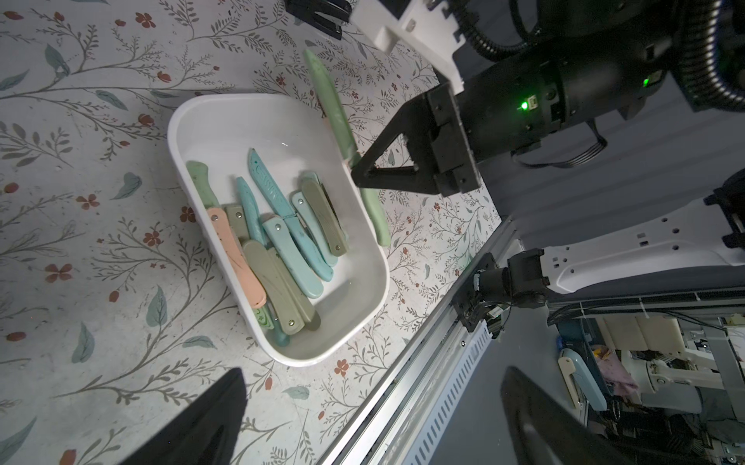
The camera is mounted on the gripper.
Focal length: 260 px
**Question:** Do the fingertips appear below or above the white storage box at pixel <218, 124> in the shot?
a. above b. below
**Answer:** b. below

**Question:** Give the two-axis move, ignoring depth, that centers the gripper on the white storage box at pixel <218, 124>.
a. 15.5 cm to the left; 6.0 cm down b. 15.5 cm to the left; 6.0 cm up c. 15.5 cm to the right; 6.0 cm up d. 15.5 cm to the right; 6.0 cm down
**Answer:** b. 15.5 cm to the left; 6.0 cm up

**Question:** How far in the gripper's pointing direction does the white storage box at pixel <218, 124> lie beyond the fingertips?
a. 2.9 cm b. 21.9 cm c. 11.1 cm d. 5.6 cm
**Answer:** b. 21.9 cm

